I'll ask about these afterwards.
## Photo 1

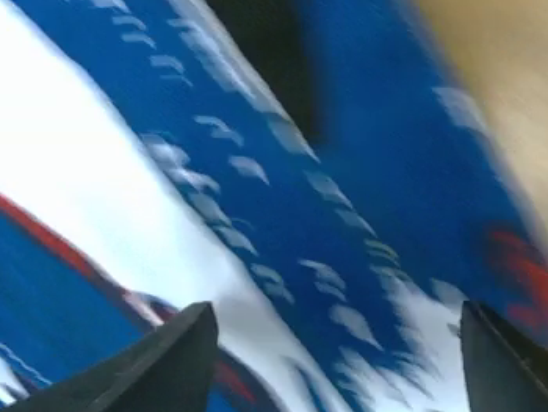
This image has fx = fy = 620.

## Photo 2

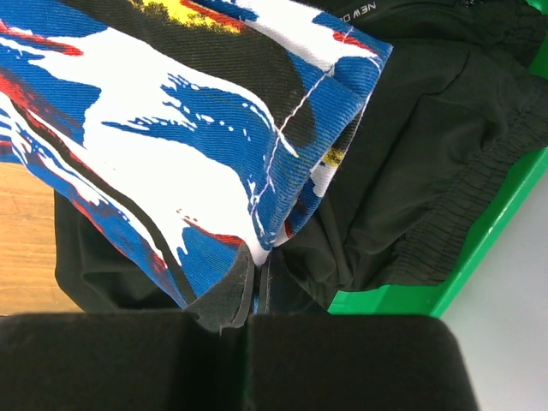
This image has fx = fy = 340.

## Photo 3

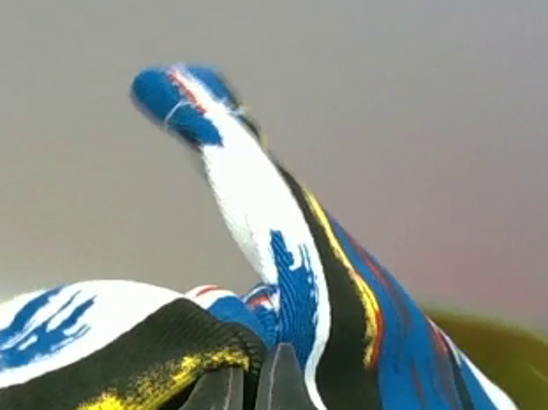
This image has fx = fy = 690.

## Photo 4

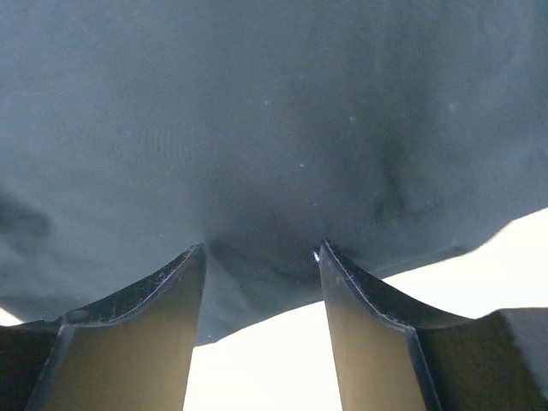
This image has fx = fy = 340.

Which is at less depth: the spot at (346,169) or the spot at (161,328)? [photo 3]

The spot at (161,328)

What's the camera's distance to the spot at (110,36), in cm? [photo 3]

Roughly 64 cm

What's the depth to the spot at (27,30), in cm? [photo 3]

Roughly 66 cm

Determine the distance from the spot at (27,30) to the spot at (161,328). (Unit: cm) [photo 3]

Roughly 60 cm

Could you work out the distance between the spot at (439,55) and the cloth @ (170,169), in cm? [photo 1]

Roughly 7 cm

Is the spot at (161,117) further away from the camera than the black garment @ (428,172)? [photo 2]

Nope

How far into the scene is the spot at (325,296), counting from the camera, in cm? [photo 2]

Roughly 29 cm

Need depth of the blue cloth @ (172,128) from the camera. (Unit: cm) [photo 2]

Roughly 14 cm

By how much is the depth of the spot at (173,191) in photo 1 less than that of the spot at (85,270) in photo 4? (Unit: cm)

3 cm

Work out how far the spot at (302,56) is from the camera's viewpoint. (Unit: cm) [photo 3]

Roughly 62 cm

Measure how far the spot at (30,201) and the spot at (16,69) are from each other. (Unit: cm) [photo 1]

Roughly 3 cm

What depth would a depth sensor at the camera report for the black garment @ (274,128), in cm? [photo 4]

Roughly 14 cm

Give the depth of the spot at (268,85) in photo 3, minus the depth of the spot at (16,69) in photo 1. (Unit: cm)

49 cm

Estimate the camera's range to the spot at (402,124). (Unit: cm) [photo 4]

Roughly 13 cm

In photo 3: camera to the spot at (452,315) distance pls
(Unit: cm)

Roughly 75 cm

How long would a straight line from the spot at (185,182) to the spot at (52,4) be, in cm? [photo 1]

Roughly 5 cm

